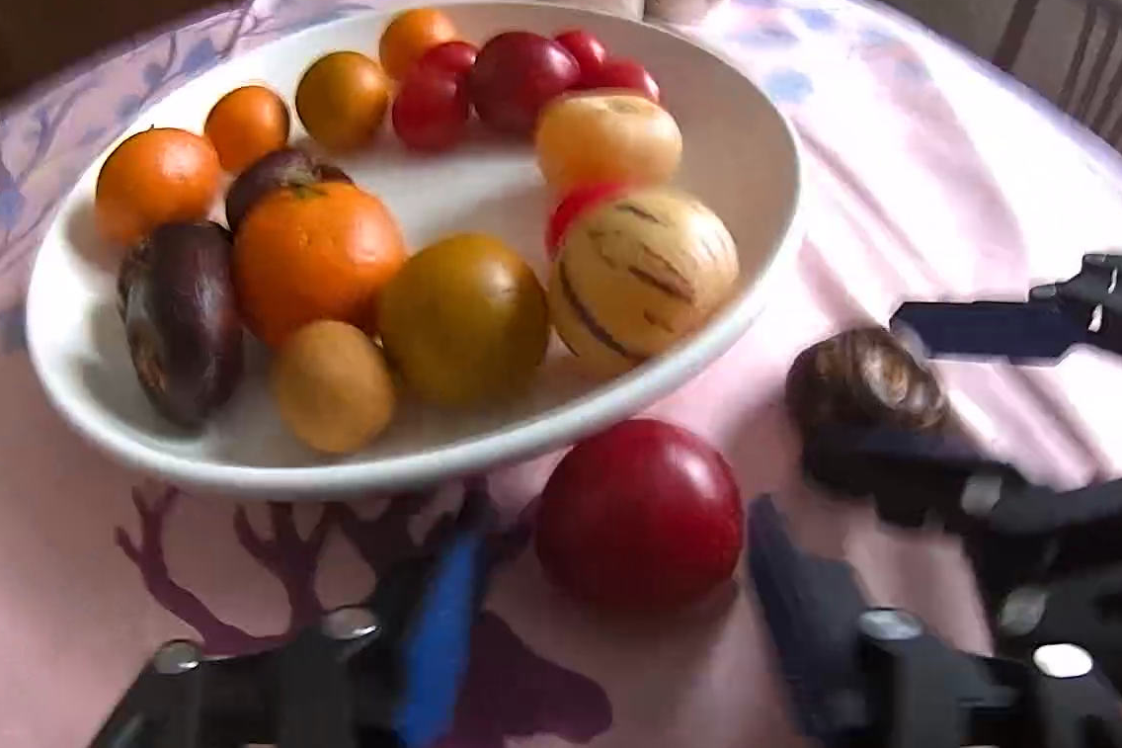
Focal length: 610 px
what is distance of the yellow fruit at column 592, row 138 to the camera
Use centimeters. 16.2 centimeters
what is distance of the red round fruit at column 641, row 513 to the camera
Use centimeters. 9.8 centimeters
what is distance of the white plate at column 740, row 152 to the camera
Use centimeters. 18.6 centimeters
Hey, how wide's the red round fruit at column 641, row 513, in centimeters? 3.7 centimeters
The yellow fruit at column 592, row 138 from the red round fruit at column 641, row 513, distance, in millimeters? 108 millimeters
